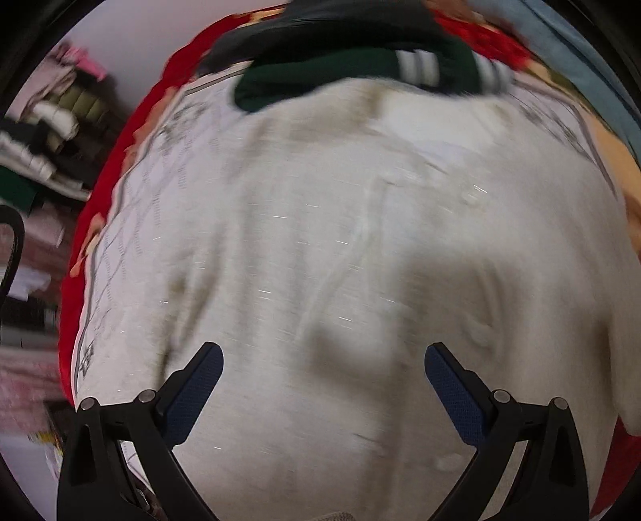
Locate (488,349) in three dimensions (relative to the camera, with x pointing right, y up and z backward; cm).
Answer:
(12.7, -6.2, -15.2)

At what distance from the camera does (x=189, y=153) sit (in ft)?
1.02

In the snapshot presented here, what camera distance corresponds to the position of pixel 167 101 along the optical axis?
41.9 cm

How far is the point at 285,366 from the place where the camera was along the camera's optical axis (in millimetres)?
189

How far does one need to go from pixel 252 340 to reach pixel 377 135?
0.775ft

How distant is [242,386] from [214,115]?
0.41 m

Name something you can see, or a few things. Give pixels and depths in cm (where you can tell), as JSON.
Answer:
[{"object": "red patterned bedspread", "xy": [132, 132]}, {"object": "large white fuzzy knit garment", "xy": [341, 249], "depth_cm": 20.0}]

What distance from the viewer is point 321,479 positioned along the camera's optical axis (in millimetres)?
152

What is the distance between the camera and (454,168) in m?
0.20

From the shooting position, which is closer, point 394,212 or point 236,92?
point 394,212

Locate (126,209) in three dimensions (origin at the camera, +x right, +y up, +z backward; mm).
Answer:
(-368, 112, -333)

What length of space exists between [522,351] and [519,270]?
6.8 cm

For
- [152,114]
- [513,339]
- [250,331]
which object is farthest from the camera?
[152,114]

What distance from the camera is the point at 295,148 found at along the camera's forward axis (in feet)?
0.80

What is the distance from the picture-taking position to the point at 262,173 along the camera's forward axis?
0.815ft

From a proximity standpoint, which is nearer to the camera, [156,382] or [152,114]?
[156,382]

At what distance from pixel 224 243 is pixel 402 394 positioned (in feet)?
0.70

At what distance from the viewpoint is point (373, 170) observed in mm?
215
